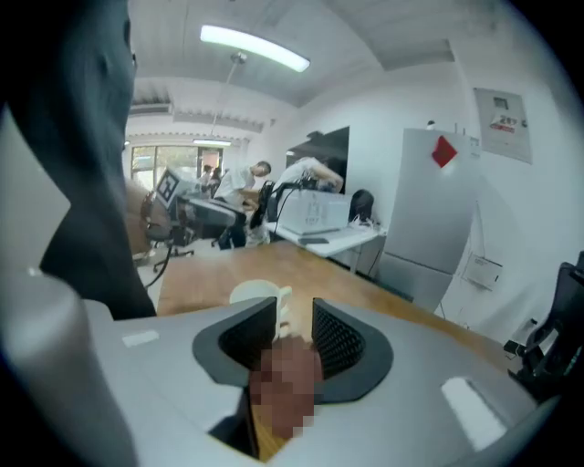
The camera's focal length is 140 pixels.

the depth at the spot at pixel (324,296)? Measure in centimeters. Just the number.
36.7
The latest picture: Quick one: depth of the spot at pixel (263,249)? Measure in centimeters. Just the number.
65.0
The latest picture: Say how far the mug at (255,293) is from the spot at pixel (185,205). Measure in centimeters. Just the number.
22.0
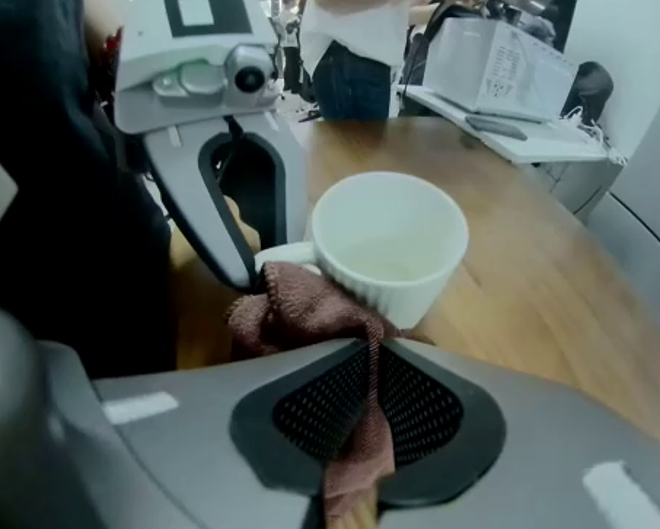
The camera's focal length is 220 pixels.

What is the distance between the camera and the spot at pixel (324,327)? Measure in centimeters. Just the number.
12.2
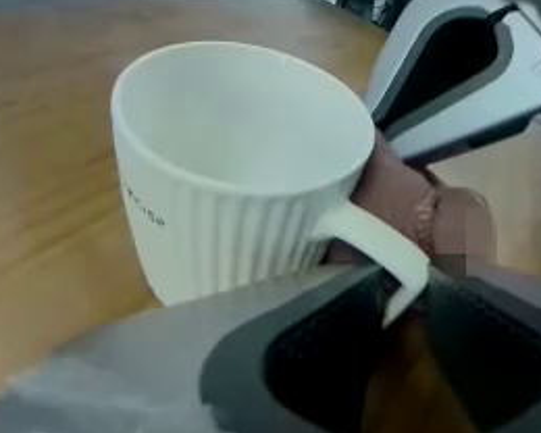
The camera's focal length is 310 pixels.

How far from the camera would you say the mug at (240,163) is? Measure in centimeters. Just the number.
15.2
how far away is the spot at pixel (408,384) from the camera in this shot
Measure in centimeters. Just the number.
15.1
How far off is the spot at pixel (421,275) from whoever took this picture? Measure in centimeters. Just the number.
10.4
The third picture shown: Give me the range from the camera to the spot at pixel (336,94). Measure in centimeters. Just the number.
12.5
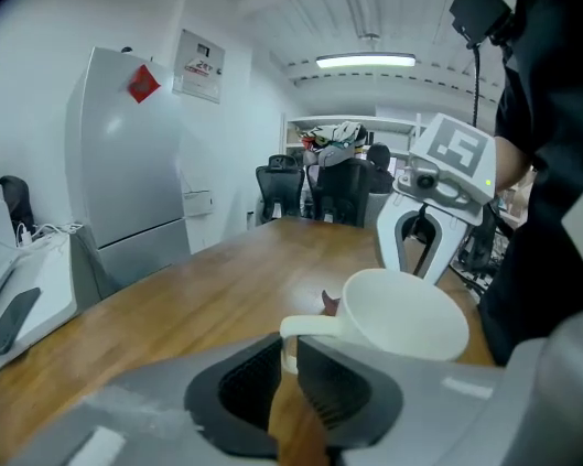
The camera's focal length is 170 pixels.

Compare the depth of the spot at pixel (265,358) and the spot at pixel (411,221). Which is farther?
spot at pixel (411,221)
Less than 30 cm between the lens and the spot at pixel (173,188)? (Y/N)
N
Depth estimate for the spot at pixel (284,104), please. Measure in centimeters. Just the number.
226.5
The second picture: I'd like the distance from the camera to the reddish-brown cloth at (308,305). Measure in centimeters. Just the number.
12.4
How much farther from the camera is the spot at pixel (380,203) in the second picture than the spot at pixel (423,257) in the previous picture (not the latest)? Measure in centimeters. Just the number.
4.3
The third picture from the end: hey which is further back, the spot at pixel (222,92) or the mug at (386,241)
mug at (386,241)
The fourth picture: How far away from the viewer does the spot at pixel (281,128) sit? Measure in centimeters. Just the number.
229.5
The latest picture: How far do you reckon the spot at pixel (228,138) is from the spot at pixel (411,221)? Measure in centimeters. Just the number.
172.5
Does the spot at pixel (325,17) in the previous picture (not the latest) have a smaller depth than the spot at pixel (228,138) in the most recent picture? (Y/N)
Y
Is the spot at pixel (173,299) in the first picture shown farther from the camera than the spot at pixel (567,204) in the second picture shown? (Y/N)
N
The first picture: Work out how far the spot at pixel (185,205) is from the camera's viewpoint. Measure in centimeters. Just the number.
22.3
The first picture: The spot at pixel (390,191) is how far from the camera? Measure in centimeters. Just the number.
125.1
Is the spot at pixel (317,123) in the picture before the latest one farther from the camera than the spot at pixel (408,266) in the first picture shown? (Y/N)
N
